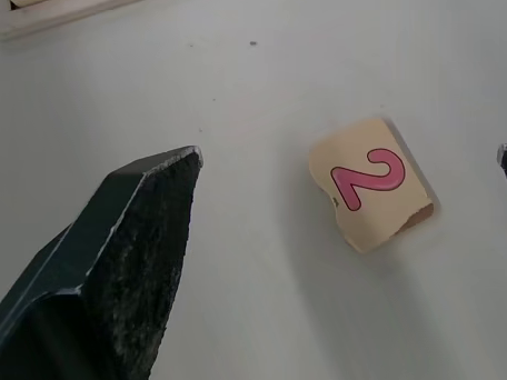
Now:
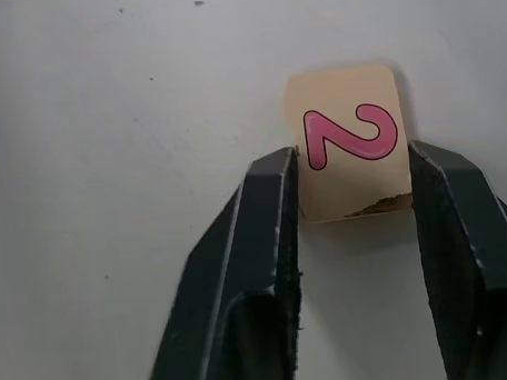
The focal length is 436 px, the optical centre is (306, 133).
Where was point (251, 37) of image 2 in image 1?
[292, 72]
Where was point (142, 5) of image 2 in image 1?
[209, 41]
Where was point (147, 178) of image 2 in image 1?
[208, 174]
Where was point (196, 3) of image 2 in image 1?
[251, 43]
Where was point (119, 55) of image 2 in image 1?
[189, 79]
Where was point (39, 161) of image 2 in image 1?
[125, 156]
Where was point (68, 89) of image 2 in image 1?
[149, 102]
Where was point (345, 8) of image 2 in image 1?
[365, 54]
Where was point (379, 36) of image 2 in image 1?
[390, 77]
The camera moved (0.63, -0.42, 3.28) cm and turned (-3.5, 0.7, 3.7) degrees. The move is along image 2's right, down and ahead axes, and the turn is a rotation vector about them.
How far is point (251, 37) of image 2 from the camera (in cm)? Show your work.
Same point in image 1: (292, 72)
Lens distortion: small
Without the rotation = (292, 72) rotated by (3.5, -0.7, -3.7) degrees = (282, 46)
Parallax in x = 282 - 251 = 31 px
Pixels from centre = 282 - 306 = -24 px
Depth = (focal length · move right - pixels from centre · move ahead) / parallax = (436 · 0.63 - (-24) · 3.28) / 31 = (274.68 - (-78.72)) / 31 = 353.4 / 31 = 11.4 cm
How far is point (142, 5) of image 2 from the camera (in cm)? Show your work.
Same point in image 1: (209, 41)
Lens distortion: small
Without the rotation = (209, 41) rotated by (3.5, -0.7, -3.7) degrees = (195, 19)
Parallax in x = 195 - 142 = 53 px
Pixels from centre = 195 - 306 = -111 px
Depth = (focal length · move right - pixels from centre · move ahead) / parallax = (436 · 0.63 - (-111) · 3.28) / 53 = (274.68 - (-364.08)) / 53 = 638.76 / 53 = 12.1 cm
